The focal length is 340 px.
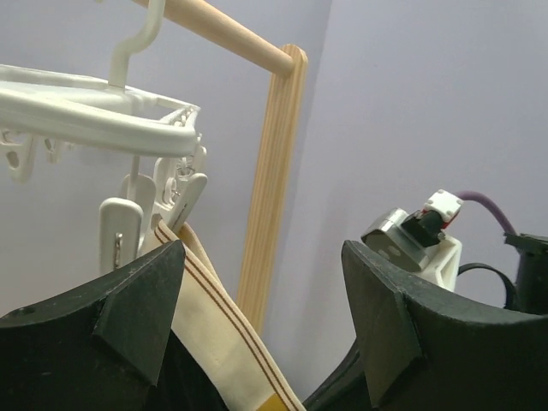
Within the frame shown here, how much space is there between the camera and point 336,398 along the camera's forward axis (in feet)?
0.619

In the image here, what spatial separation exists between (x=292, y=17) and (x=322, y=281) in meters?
0.490

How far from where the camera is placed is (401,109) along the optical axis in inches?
21.67

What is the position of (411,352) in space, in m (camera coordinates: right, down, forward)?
(0.031, 0.033, 0.077)

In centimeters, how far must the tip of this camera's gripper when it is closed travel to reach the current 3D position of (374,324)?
6.0

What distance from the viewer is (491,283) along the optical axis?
1.456 feet

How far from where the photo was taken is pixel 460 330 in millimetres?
56

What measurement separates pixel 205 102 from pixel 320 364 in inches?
20.77

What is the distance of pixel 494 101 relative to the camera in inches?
17.69

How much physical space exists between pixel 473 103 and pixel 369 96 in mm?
173

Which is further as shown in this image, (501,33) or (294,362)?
(294,362)

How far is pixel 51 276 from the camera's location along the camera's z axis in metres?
0.447

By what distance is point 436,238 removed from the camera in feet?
0.715

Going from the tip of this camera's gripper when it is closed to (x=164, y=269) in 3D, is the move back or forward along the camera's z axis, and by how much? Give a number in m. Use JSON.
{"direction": "back", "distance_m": 0.025}

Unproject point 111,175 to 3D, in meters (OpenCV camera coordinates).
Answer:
(-0.230, -0.049, 0.464)

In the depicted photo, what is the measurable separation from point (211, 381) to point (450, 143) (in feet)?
1.551

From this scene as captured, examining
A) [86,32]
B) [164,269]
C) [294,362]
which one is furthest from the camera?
[294,362]

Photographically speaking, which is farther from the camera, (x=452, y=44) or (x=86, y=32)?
(x=452, y=44)

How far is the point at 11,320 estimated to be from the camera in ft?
0.214

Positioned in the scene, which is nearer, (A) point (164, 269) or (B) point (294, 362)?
(A) point (164, 269)

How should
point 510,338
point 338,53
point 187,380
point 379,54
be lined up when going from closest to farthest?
1. point 510,338
2. point 187,380
3. point 379,54
4. point 338,53

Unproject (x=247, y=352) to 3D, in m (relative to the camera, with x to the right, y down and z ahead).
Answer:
(-0.015, 0.076, 0.180)

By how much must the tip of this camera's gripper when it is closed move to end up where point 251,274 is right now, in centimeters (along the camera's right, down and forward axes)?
(-3.0, 7.5, 33.1)

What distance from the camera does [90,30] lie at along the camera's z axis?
419 mm

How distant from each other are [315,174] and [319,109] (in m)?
0.129

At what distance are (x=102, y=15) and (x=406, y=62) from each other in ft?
1.480

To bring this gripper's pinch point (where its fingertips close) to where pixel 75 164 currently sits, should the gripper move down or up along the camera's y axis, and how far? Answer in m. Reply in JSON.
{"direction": "up", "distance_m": 0.075}
